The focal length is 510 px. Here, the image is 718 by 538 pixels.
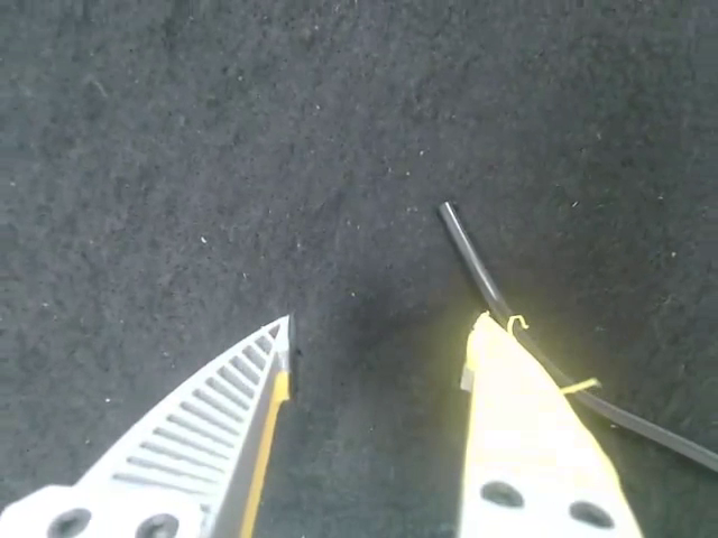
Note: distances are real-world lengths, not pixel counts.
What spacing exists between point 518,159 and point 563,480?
0.098 metres

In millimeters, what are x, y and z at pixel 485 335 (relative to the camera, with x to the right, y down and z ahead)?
(33, 17, 122)

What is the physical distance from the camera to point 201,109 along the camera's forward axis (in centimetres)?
14.6

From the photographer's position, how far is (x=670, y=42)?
152mm

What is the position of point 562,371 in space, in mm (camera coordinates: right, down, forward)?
(66, 33, 156)

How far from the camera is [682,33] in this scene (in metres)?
0.152

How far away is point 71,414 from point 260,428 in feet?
0.274

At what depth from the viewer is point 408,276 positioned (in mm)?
152

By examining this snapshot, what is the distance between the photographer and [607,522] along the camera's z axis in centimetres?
7.2

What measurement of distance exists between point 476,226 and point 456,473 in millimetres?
75

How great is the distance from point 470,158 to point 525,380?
0.071 meters

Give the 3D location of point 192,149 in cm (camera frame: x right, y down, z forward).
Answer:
(-4.4, -3.3, 14.7)

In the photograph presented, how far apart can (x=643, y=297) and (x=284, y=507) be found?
12.6 centimetres

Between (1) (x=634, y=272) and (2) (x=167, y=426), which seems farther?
(1) (x=634, y=272)

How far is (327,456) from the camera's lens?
0.505 feet

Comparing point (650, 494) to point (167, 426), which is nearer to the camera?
point (167, 426)

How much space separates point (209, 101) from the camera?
14.6 cm

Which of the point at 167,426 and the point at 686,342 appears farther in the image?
the point at 686,342

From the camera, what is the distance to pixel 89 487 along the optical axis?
0.075 m

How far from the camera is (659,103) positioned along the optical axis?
15.3cm

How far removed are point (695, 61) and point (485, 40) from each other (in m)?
0.065
